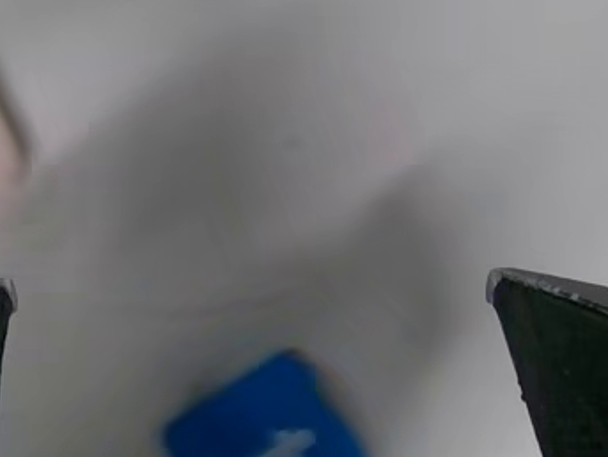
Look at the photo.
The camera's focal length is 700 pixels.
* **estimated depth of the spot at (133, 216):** 150 mm
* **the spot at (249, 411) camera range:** 134 mm
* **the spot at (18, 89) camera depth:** 147 mm
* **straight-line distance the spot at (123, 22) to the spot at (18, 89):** 29 mm
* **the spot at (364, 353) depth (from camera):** 153 mm
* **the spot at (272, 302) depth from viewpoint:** 153 mm
